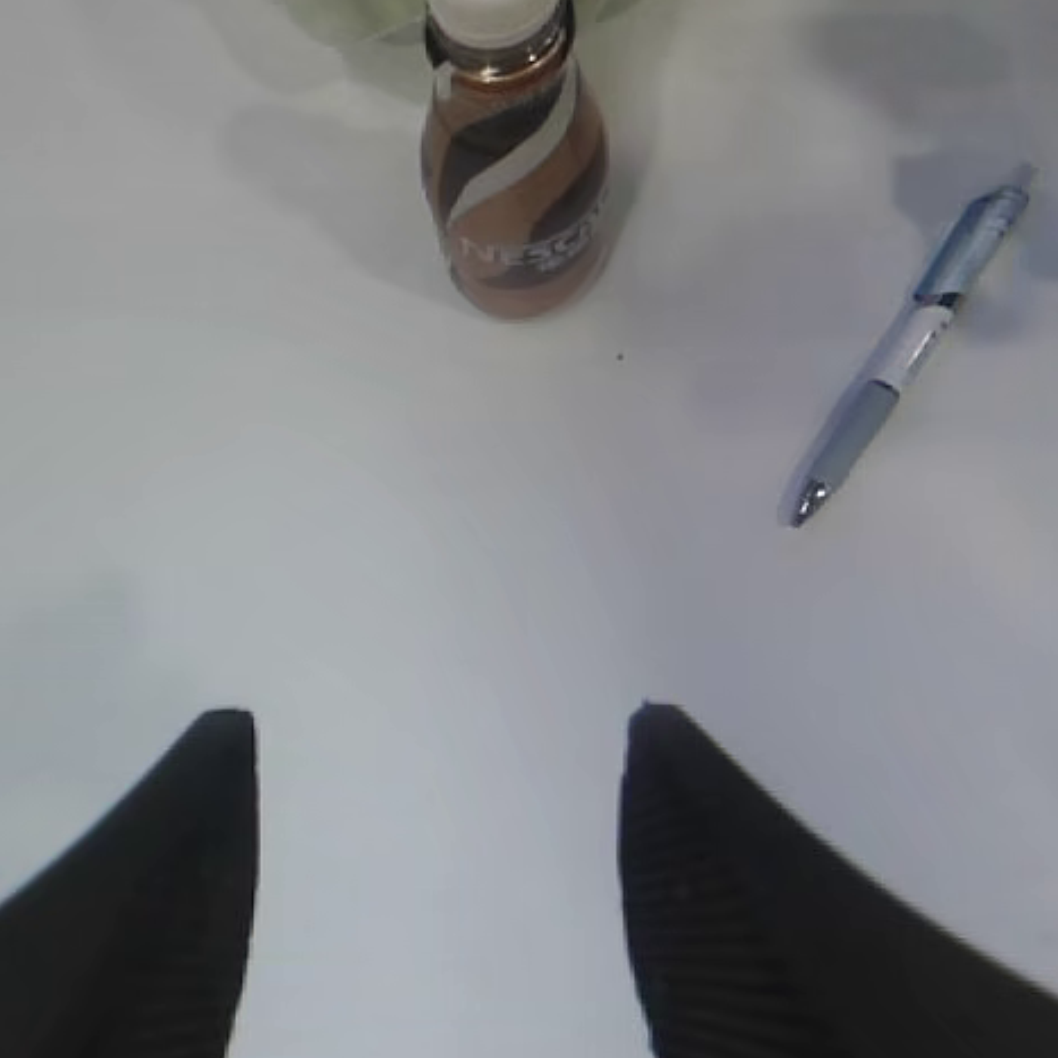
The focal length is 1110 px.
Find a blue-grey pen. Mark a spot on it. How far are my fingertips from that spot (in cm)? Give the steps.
Where the fingertips would meet: at (438, 787), depth ≈ 12.0 cm
Blue-grey pen: at (902, 352), depth ≈ 37.4 cm
Ahead = object depth − fingertip depth = 37.4 − 12.0 = 25.4 cm
Right of the fingertips ≈ 16.0 cm
Down from the fingertips ≈ -7.9 cm
Distance = √(ahead² + right² + down²) = √(25.4² + 16.0² + (-7.9)²) = 31.0 cm
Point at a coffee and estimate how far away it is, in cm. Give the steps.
Location: (517, 177)
Edge pixels: (419, 154), (607, 149)
Size in pixels = √((607 − 419)² + (154 − 149)²) = 188 px
Physical size ≈ 5.5 cm
Depth = focal length × physical size ÷ size in pixels = 1110 × 5.5 ÷ 188 = 32.5 cm
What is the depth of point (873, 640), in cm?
36.3
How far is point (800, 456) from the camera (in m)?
0.379
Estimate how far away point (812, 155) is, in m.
0.402
